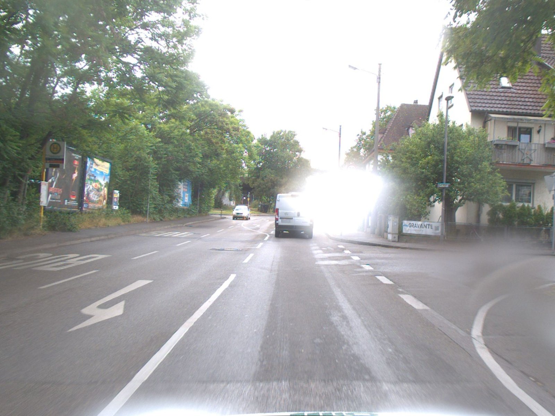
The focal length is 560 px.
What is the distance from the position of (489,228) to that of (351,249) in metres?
6.43

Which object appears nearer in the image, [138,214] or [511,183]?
[511,183]

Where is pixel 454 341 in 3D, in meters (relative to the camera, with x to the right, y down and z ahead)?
(2.13, 1.53, 6.65)

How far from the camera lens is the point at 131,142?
31.1 metres

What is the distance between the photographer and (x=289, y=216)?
93.7ft

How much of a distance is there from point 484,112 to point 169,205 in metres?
24.3

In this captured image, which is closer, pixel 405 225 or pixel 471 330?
pixel 471 330

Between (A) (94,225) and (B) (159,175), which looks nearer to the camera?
(A) (94,225)

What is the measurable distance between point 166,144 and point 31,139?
700 inches

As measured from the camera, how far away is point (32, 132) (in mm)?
19449

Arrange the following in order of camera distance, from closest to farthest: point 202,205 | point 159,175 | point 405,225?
point 405,225 → point 159,175 → point 202,205

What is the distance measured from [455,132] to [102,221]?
17.6 m

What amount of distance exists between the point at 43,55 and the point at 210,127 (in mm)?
40421

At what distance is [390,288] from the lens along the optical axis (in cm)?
1115

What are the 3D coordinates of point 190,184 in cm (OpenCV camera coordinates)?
(-820, -209, 5354)

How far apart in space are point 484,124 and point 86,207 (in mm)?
20002

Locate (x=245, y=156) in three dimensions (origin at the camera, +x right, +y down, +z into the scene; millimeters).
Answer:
(-3106, -4787, 54948)

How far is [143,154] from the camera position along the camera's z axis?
3545cm

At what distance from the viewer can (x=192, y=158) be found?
129 feet

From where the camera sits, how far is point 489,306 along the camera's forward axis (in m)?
9.06

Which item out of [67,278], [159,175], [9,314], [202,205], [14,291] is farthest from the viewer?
[202,205]

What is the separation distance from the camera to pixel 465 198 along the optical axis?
25008 millimetres

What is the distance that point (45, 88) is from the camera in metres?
21.6
